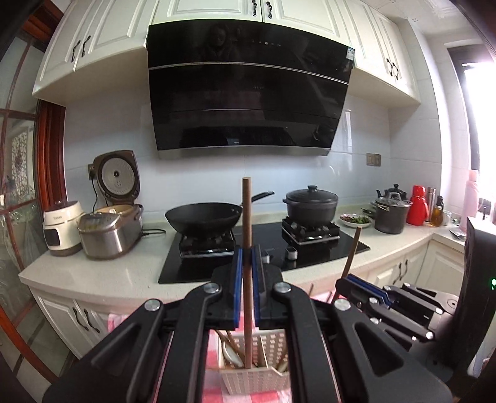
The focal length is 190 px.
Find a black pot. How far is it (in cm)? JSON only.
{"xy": [312, 206], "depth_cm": 72.4}
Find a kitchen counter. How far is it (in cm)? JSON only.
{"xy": [102, 273], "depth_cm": 51.5}
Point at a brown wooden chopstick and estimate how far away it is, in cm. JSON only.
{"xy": [247, 217], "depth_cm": 14.3}
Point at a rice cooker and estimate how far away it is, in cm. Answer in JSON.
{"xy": [108, 229], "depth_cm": 58.3}
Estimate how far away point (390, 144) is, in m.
1.195
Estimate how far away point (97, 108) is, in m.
0.753
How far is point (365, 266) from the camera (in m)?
0.571
